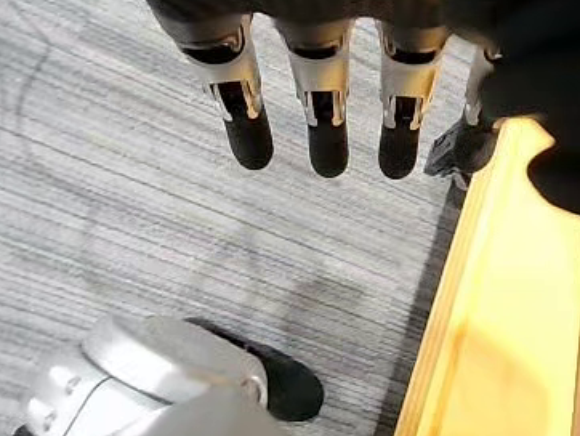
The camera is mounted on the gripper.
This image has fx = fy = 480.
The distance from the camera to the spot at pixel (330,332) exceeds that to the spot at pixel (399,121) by 445 millimetres.
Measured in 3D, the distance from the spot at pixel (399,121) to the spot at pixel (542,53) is 99 millimetres.
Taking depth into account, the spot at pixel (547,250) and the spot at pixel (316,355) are 296 millimetres apart.
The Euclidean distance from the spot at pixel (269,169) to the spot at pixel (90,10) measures 285 millimetres.
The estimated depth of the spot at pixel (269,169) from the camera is 625 millimetres.
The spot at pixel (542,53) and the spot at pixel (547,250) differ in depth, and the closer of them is the spot at pixel (542,53).
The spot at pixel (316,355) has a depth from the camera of 586 millimetres.
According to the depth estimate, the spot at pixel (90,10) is 641 millimetres from the camera.
